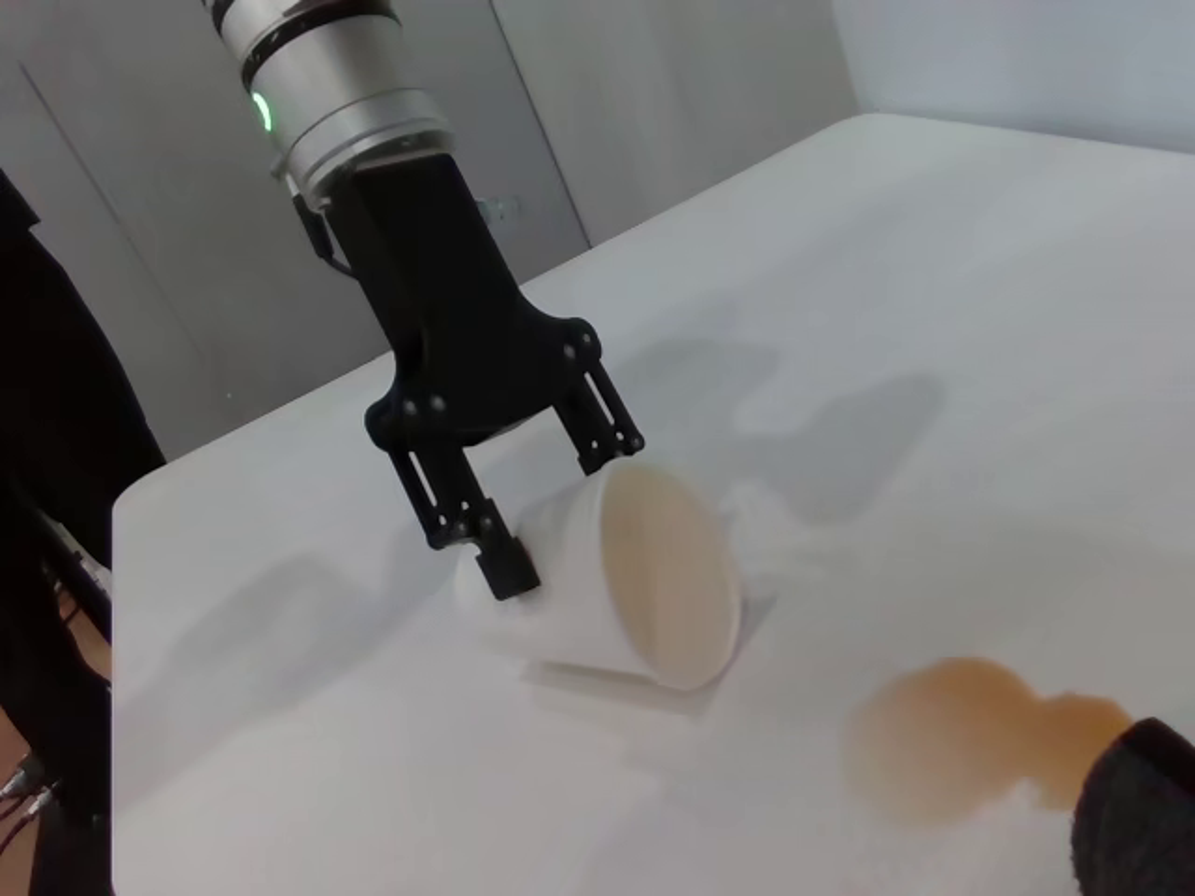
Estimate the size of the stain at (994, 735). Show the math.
True size ≈ 8.0 cm
Endpoints: (844, 754), (1129, 719)
Apparent size = √((1129 − 844)² + (754 − 719)²) = 287 px
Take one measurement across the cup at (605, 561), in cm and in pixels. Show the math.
True size ≈ 7.1 cm
Endpoints: (584, 666), (626, 459)
Apparent size = √((626 − 584)² + (666 − 459)²) = 211 px
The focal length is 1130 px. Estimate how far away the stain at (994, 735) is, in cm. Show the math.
Distance from the camera = focal length × true size / apparent size = 1130 × 8.0 / 287 = 31.5 cm
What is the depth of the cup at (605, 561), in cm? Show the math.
Distance from the camera = focal length × true size / apparent size = 1130 × 7.1 / 211 = 38.0 cm
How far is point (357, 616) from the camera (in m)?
0.50
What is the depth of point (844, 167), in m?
0.78
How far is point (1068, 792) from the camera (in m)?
0.30
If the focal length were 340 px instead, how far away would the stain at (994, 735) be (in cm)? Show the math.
Distance from the camera = focal length × true size / apparent size = 340 × 8.0 / 287 = 9.5 cm
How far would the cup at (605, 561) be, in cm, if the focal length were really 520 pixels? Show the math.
Distance from the camera = focal length × true size / apparent size = 520 × 7.1 / 211 = 17.5 cm
